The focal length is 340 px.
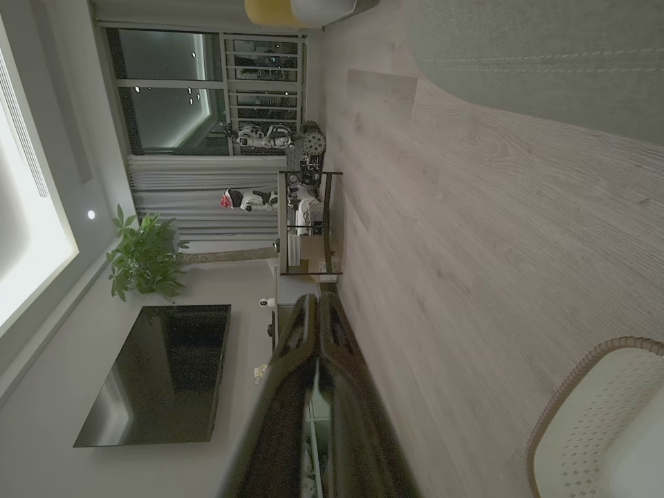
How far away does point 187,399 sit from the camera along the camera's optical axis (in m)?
2.02

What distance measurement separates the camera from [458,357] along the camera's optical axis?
3.155ft

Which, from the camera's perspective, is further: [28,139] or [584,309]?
[28,139]

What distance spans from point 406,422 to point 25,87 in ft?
12.29

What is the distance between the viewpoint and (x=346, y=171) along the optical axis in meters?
2.29

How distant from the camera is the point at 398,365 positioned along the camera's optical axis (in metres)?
1.44

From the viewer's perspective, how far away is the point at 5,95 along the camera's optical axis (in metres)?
2.48

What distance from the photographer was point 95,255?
3539 mm

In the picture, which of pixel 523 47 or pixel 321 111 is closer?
pixel 523 47

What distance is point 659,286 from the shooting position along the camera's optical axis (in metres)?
0.45

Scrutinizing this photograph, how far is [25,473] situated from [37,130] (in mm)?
2670

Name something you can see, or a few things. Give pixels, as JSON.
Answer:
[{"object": "window", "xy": [170, 104]}]

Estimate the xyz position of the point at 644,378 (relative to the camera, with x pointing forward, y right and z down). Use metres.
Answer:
(0.388, 0.346, 0.143)

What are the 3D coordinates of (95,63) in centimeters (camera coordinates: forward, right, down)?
(307.5, -220.8, -173.4)

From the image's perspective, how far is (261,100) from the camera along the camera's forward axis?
358.3 centimetres

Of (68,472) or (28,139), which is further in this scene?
(28,139)

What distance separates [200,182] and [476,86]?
367.9cm

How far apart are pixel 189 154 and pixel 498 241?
3728mm
